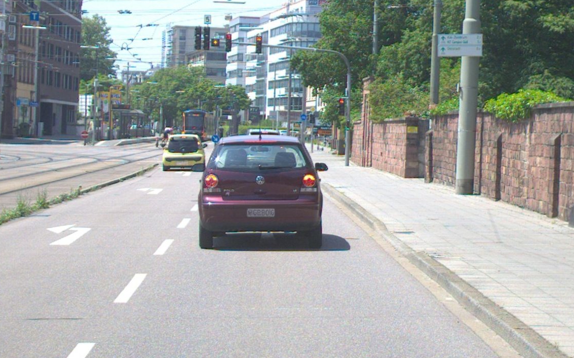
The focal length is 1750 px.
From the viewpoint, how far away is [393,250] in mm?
21961

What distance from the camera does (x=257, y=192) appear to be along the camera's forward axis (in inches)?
859

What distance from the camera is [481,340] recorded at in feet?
41.3

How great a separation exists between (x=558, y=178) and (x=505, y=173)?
726 cm

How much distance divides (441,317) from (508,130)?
2391 centimetres

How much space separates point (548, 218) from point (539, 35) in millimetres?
51269

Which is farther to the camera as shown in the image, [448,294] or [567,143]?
[567,143]

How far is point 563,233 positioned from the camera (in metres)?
24.6

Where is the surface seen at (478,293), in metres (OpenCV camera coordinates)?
(1.69, 1.00, 15.40)

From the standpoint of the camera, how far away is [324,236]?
80.9ft

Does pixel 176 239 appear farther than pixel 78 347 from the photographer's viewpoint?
Yes

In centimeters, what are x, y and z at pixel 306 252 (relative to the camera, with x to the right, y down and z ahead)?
(24, 90, 2161)

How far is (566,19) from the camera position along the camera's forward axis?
75.3 meters

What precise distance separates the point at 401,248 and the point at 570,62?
57.5 metres

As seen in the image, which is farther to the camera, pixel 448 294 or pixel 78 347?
pixel 448 294

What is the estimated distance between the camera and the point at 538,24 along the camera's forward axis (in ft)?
260

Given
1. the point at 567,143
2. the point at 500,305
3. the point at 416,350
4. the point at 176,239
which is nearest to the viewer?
the point at 416,350

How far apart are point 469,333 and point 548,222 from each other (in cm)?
1391

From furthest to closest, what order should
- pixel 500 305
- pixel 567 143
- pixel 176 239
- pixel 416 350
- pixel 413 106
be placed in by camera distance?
1. pixel 413 106
2. pixel 567 143
3. pixel 176 239
4. pixel 500 305
5. pixel 416 350

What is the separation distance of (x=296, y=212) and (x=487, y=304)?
7124 millimetres

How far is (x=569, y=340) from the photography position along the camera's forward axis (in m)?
11.8

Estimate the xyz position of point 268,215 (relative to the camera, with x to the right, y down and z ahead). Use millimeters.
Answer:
(-225, 450, 21688)

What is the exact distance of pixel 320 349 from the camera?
12.2 metres
